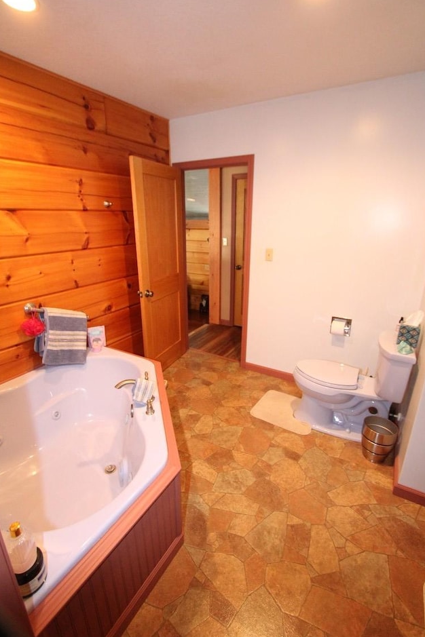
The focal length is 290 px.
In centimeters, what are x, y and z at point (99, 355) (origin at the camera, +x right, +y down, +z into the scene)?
(-84, 28, 218)

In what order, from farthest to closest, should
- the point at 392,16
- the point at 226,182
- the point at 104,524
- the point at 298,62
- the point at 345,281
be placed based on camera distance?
the point at 226,182, the point at 345,281, the point at 298,62, the point at 392,16, the point at 104,524

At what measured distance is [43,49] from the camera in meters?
1.59

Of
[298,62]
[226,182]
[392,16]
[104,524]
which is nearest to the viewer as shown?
[104,524]

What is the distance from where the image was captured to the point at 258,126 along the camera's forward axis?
240 centimetres

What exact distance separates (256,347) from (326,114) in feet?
6.58

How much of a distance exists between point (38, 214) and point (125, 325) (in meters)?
1.14

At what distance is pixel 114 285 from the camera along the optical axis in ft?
8.19

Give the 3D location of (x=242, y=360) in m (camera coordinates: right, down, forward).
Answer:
(0.31, 0.44, 3.06)

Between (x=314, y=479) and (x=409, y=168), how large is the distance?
7.01ft

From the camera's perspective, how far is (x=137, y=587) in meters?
1.18

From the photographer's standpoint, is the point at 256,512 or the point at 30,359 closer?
the point at 256,512

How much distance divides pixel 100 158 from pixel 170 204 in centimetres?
71

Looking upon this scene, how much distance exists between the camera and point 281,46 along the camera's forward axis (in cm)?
156

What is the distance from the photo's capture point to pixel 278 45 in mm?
1557

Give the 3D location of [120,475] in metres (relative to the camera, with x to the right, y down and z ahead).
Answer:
(-0.50, 0.86, 1.60)

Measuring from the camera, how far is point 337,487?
5.73 ft

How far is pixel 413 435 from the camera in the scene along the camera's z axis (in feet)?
5.13

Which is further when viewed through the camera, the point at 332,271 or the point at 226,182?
the point at 226,182

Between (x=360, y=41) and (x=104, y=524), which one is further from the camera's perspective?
(x=360, y=41)

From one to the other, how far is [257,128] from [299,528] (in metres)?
2.79

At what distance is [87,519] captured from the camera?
41.5 inches

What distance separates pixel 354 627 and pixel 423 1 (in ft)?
8.38
